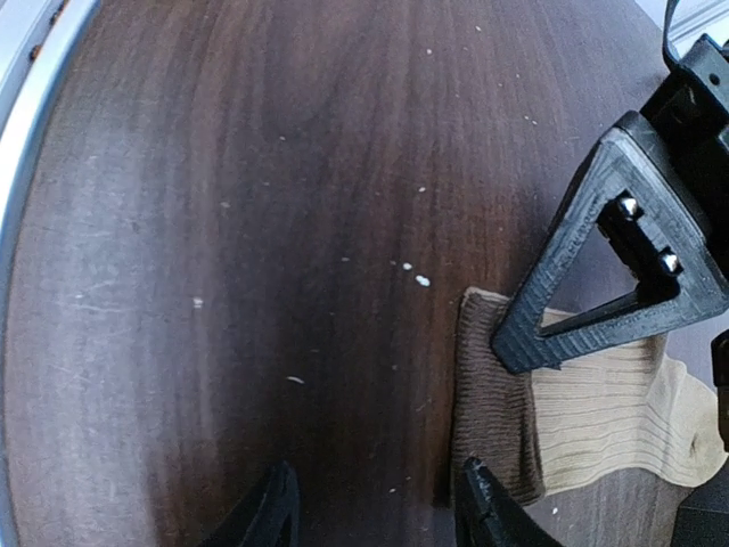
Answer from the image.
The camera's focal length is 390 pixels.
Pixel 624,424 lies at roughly 16.5 centimeters from the camera.
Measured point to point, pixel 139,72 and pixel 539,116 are 17.9 centimeters apart.
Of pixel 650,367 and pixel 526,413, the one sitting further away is pixel 650,367.
